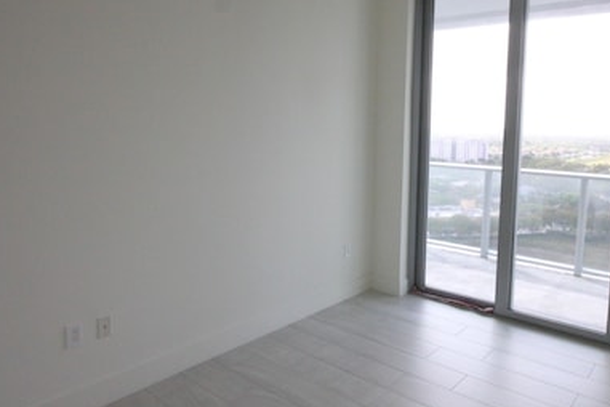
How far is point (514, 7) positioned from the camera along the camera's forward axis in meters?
3.09

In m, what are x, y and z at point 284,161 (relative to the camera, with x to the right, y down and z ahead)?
(-0.13, -0.30, 3.29)

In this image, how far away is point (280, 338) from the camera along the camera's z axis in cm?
326

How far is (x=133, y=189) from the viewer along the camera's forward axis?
2.56 m

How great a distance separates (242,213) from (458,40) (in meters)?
2.19

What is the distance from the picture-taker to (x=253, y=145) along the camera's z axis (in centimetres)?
307

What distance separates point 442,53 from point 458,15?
0.40m

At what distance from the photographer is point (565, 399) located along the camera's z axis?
243cm

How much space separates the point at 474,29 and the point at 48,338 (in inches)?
133

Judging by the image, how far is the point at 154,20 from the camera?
8.22 feet

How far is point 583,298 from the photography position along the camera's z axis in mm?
3639

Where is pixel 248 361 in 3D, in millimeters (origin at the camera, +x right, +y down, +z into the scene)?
(-316, 946, 2979)

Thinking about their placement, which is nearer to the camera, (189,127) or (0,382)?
(0,382)

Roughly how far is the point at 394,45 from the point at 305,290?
6.81ft

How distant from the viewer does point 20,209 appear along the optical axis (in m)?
2.21

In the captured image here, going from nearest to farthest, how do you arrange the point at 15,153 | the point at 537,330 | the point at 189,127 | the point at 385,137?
the point at 15,153
the point at 189,127
the point at 537,330
the point at 385,137

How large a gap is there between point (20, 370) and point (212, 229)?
1.10 meters

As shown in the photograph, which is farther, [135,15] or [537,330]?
[537,330]

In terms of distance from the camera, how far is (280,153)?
10.7ft

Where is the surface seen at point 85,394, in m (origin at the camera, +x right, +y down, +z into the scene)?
(-1.04, 0.92, 2.51)

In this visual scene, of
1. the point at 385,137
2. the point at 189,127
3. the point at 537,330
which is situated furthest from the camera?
the point at 385,137

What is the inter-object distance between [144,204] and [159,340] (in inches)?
30.4

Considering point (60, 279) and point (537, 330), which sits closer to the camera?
point (60, 279)
